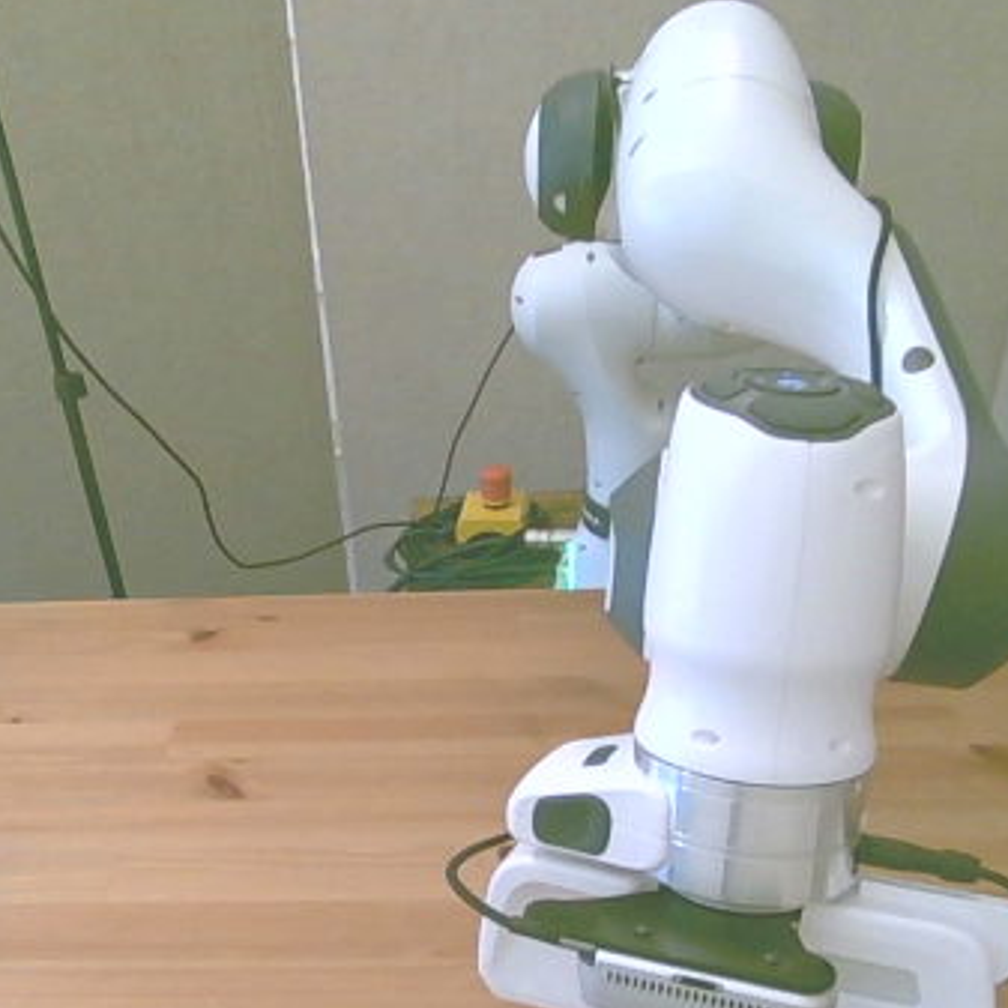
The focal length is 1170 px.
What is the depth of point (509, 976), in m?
0.483
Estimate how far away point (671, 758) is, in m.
0.410
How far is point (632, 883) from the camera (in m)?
0.441
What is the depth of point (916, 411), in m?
0.512
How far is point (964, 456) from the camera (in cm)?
48.0
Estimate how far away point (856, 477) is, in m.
0.370
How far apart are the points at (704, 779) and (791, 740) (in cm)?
3.2
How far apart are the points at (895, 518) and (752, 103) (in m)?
0.304
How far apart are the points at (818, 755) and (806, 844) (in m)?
0.032
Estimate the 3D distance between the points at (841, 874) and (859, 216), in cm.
32.9
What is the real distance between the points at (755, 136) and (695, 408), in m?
0.253
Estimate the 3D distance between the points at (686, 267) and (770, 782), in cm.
30.5
